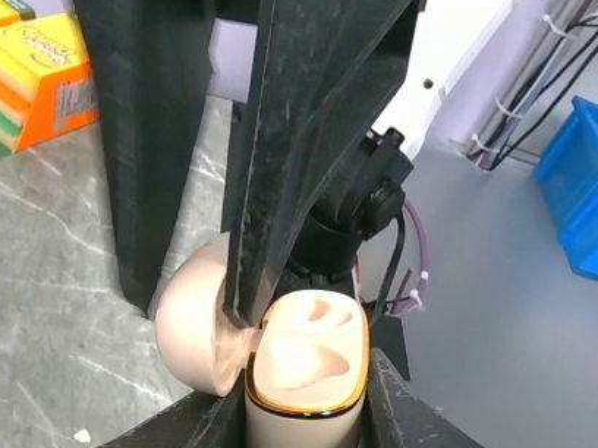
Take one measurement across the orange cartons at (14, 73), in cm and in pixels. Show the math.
True span ~ 9.7 cm
Endpoints: (3, 27), (33, 145)
Apparent span = sqrt((33 - 3)**2 + (145 - 27)**2) = 122 px
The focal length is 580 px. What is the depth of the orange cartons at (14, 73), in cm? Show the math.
Distance from the camera = focal length * true span / apparent span = 580 * 9.7 / 122 = 46.1 cm
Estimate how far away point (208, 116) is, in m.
0.614
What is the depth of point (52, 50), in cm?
47.6
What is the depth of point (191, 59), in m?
0.120
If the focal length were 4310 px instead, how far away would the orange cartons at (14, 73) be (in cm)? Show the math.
Distance from the camera = focal length * true span / apparent span = 4310 * 9.7 / 122 = 342.7 cm
